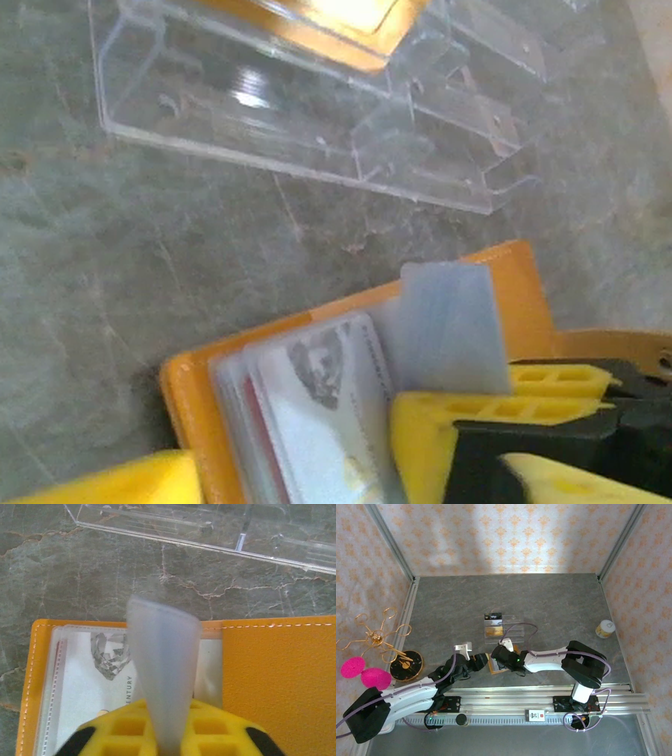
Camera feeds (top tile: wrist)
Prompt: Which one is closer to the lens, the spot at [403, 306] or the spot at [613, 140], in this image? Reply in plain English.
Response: Of the spot at [403, 306] and the spot at [613, 140], nearest the camera position is the spot at [403, 306].

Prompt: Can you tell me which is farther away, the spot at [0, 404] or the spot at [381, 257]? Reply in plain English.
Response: Of the spot at [0, 404] and the spot at [381, 257], the more distant from the viewpoint is the spot at [381, 257].

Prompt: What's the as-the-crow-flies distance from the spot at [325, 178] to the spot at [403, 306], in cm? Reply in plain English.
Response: The direct distance between the spot at [325, 178] and the spot at [403, 306] works out to 5.9cm.

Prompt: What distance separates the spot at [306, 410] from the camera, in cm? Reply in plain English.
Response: The spot at [306, 410] is at a depth of 15.9cm.

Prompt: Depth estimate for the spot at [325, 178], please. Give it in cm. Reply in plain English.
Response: The distance between the lens and the spot at [325, 178] is 21.4cm.

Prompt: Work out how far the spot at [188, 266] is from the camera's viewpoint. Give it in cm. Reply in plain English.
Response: In this image, the depth of the spot at [188, 266] is roughly 16.2cm.

